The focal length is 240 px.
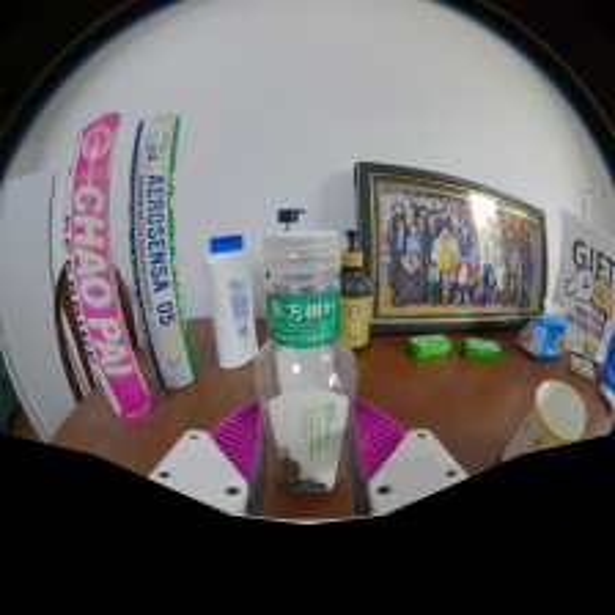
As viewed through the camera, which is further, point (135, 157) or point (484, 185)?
point (484, 185)

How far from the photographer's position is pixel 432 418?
0.240 meters

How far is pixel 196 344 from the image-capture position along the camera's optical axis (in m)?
0.424

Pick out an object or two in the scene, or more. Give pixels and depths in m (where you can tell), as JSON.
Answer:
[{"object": "clear plastic water bottle", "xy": [306, 372]}, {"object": "brown table", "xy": [468, 399], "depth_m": 0.259}]

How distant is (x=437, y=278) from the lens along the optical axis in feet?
1.453

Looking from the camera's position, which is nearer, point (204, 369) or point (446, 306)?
point (204, 369)

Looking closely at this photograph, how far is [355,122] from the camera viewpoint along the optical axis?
411mm

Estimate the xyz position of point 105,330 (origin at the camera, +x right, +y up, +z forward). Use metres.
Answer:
(-0.218, -0.026, 0.184)

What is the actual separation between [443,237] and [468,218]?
9.2cm

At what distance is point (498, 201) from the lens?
1.295 feet

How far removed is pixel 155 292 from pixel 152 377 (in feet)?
0.525

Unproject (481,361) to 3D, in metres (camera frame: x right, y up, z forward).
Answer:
(0.314, -0.100, 0.342)

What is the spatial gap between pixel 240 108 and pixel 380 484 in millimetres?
657

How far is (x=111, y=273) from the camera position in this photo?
18.6cm

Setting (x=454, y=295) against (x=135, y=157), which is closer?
(x=135, y=157)

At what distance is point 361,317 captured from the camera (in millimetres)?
376

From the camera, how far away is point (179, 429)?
223 mm

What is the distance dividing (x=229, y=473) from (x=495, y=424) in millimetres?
309
